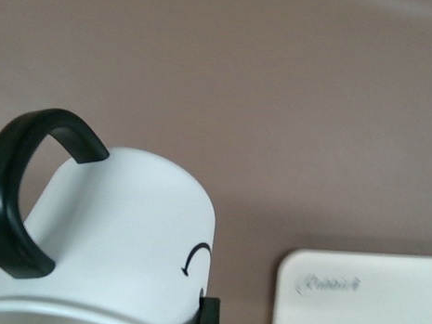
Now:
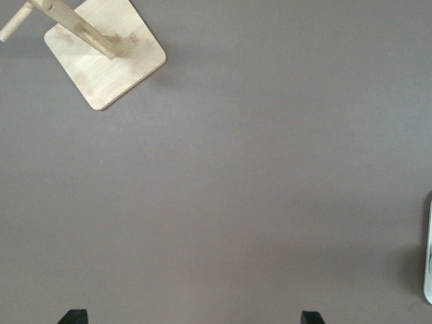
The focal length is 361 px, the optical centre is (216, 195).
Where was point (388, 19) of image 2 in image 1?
[233, 22]
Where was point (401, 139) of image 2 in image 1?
[245, 183]
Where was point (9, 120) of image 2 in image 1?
out of view
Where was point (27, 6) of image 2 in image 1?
out of view
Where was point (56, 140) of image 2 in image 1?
out of view
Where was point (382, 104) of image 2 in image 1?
[221, 133]
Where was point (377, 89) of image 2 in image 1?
[215, 113]
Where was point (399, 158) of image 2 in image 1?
[242, 208]
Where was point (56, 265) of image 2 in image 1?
out of view
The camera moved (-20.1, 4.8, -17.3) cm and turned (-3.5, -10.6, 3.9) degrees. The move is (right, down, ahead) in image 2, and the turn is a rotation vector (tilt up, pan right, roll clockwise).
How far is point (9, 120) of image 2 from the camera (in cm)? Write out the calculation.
Match in image 1: out of view, so can't triangulate
Estimated depth ≈ 64.9 cm
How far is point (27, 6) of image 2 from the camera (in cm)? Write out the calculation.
Match in image 1: out of view, so can't triangulate
Estimated depth ≈ 39.8 cm
